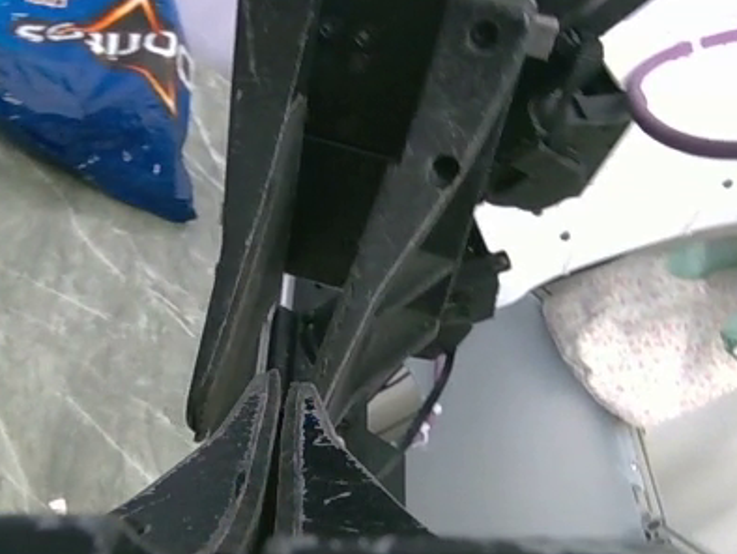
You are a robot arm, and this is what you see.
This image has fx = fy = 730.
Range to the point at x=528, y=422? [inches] The camera is 28.6 inches from the point at x=528, y=422.
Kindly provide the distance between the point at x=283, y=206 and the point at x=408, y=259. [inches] About 1.5 inches.
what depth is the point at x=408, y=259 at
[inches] It's 7.2 inches away.
